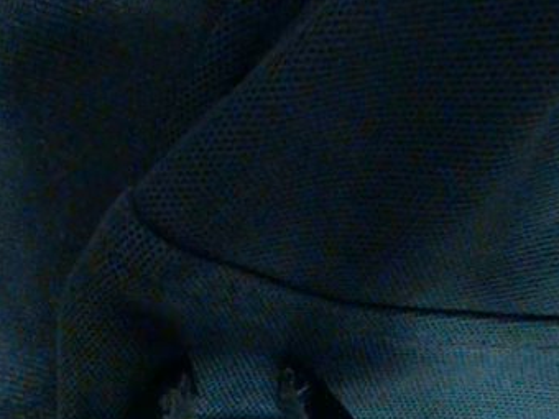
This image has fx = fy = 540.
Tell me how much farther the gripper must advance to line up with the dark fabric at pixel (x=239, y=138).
0.5 in.
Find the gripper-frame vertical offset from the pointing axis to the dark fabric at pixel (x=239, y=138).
1.7 in up.
